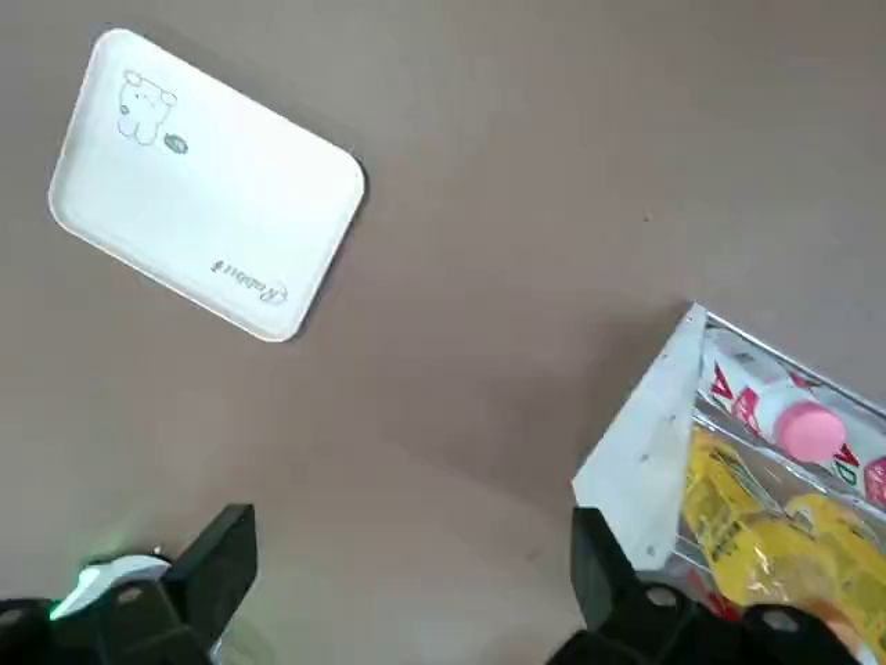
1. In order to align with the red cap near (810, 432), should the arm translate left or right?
In this image, the red cap near (810, 432) sits on the gripper's right.
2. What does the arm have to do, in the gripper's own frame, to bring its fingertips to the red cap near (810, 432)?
The hand-frame displacement from the fingertips to the red cap near (810, 432) is 25.4 cm right, 3.9 cm down and 20.9 cm forward.
